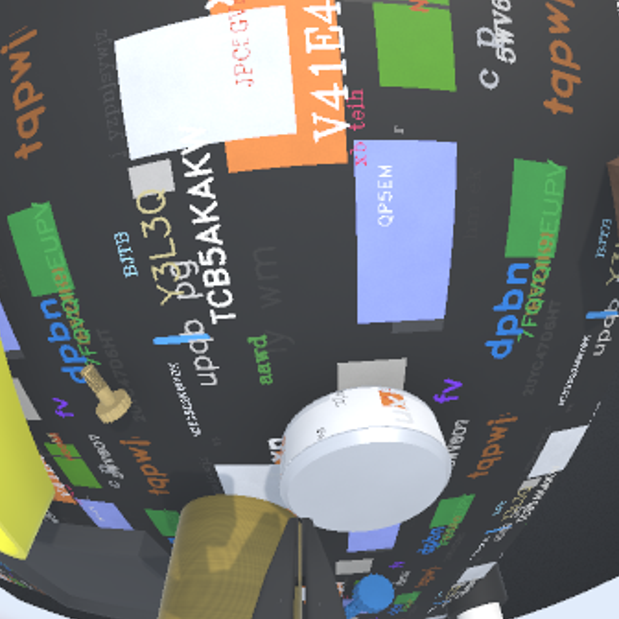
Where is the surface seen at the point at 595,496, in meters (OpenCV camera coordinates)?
(1.600, 0.964, 1.381)

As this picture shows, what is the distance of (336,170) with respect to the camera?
12.4cm

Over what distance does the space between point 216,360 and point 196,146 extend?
9.2 centimetres

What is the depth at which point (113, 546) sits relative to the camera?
0.22 m

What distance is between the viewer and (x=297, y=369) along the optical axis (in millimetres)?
163

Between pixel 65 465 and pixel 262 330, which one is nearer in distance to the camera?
pixel 262 330

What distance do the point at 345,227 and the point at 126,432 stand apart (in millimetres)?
161

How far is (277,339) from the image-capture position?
0.511ft

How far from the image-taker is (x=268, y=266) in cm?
14.0

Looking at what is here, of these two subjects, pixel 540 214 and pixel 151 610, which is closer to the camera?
pixel 540 214

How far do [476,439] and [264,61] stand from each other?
0.21 meters

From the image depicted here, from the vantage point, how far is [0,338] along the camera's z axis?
0.15 metres

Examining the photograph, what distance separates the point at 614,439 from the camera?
3.766 ft

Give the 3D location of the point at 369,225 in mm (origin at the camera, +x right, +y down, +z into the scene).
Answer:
(22, -32, 134)

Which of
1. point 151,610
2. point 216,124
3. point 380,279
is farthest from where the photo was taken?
point 151,610

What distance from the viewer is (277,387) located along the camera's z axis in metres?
0.17

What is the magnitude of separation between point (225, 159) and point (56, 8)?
10.2 centimetres

